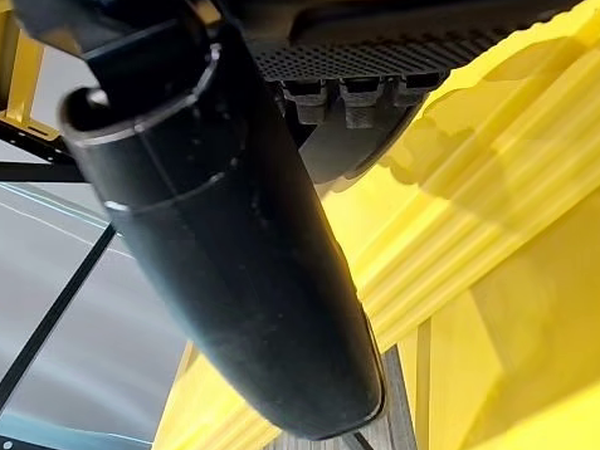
Taking depth into account, the spot at pixel 468,241 and the spot at pixel 455,449 are 52.2 cm apart.
The distance from the camera to the spot at pixel 468,241 comes out to 15.9 cm.
The spot at pixel 447,282 sits 17.6 cm from the camera.
The depth of the spot at pixel 249,205 is 6.1 cm.
Relative to the camera, the spot at pixel 425,394 sits at a depth of 65.7 cm.
The camera sees the spot at pixel 416,102 at a depth of 10.5 cm.
